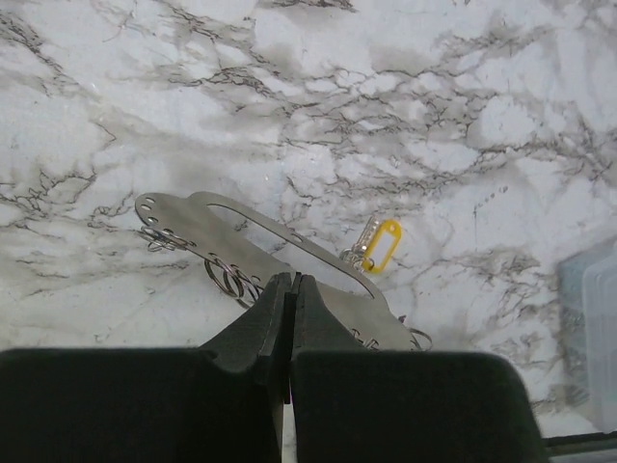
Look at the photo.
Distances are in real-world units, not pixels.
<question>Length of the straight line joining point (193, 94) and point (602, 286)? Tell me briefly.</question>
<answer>Around 420 millimeters, point to point.</answer>
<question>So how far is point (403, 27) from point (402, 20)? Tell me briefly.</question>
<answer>Roughly 5 millimeters.</answer>
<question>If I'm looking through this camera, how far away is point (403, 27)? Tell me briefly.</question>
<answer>It's 293 millimeters away.</answer>
